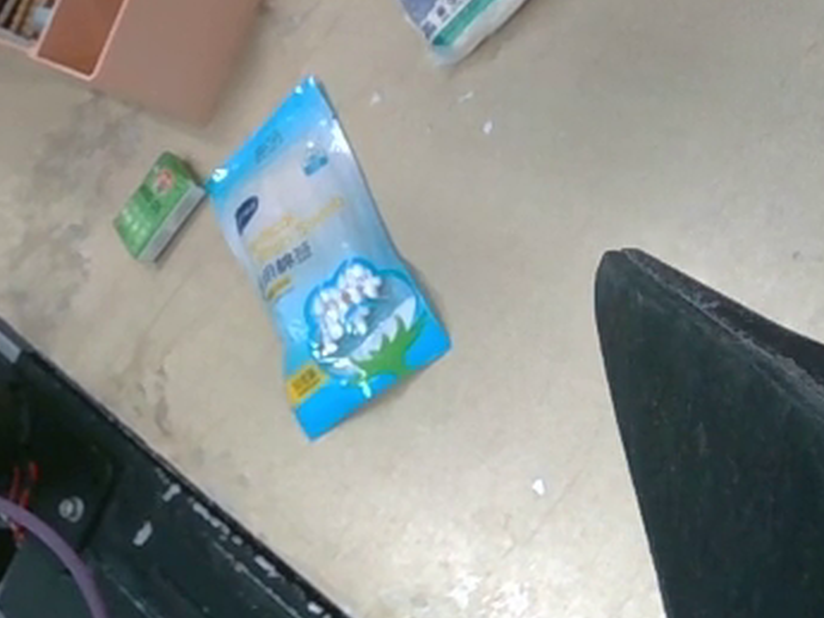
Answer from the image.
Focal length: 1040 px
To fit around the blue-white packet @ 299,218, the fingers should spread 0.074 m.
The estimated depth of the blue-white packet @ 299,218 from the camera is 0.538 m.
